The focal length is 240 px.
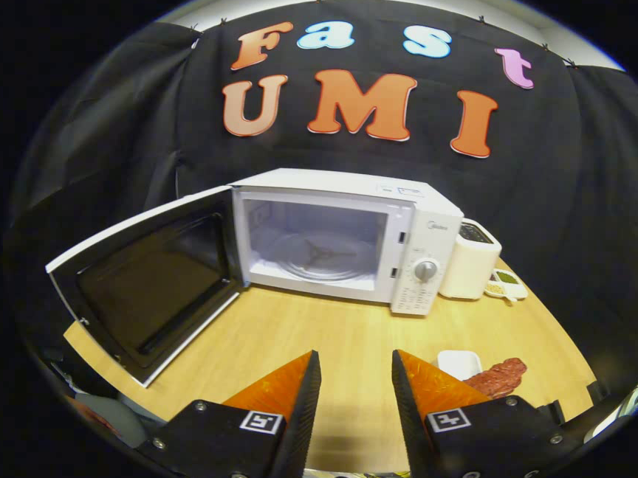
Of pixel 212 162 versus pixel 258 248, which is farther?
pixel 212 162

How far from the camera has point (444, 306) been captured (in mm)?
430

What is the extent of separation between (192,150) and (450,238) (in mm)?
1076

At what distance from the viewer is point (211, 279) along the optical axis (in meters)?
0.43

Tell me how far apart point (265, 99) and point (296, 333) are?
0.88m

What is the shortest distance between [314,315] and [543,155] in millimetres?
1005

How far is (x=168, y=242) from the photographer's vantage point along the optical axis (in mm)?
315

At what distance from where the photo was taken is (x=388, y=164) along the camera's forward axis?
0.77 metres

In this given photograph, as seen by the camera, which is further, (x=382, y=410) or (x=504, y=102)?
(x=504, y=102)

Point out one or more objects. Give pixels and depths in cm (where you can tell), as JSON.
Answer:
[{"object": "cream-coloured toaster", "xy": [470, 264], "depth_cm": 41.5}, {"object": "wooden table", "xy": [345, 341], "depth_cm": 36.3}, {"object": "small dish", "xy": [508, 284], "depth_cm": 45.5}, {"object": "food", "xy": [499, 376], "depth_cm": 18.0}, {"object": "glass turntable", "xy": [319, 254]}, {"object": "small white tray", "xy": [458, 362], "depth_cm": 26.3}]

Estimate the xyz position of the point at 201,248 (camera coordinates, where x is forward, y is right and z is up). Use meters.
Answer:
(0.389, -0.208, -0.016)

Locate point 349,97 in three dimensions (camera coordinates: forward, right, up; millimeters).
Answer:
(686, 82, 558)

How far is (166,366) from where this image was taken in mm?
288

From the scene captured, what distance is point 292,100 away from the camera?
2.414 ft

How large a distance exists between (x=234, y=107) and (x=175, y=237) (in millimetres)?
771

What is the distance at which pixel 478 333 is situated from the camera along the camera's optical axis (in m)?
0.35

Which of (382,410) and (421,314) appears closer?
(382,410)

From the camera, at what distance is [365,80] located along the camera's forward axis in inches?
25.34
